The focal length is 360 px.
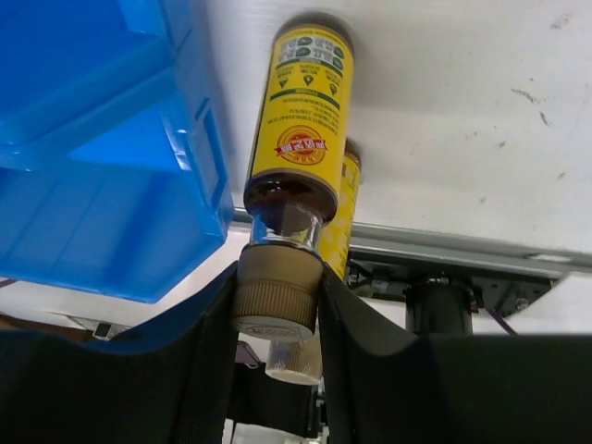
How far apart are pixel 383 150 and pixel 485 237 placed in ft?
0.437

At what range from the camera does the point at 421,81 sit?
197mm

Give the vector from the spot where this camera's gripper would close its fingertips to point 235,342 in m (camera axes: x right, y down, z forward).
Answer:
(-0.015, 0.023, -0.025)

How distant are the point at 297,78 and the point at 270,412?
92.8cm

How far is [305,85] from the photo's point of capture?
15.7 centimetres

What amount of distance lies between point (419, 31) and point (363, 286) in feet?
0.948

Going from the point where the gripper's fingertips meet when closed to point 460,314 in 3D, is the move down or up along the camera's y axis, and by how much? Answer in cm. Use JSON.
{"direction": "down", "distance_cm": 6.3}

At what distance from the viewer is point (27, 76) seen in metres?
0.132

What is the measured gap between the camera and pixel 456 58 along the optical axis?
0.602 ft

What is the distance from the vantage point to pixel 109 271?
0.836 feet

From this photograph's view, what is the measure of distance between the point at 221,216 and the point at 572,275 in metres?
0.318

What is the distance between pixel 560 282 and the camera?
340 mm

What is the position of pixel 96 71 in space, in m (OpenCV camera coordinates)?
(-0.076, -0.059, 0.136)

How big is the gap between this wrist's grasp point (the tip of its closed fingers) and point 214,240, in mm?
132

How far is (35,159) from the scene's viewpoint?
131mm

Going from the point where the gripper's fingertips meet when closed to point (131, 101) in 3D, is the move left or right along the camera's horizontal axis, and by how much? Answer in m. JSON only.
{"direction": "left", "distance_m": 0.061}

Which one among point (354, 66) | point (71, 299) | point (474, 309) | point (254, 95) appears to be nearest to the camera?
point (354, 66)

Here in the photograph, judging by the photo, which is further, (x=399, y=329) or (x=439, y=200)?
(x=439, y=200)

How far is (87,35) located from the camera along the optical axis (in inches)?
5.80

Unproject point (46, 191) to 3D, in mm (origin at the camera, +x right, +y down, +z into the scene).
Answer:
(-202, -29, 290)

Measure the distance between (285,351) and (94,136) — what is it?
4.93 inches

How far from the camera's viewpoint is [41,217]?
10.91 inches

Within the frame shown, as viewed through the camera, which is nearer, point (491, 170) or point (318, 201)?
point (318, 201)

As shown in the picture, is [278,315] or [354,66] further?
[354,66]

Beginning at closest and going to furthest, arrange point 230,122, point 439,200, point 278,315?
point 278,315 → point 230,122 → point 439,200

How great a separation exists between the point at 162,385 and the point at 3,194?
1.041 ft

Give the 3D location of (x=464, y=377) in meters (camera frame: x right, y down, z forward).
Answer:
(0.015, 0.013, 0.032)
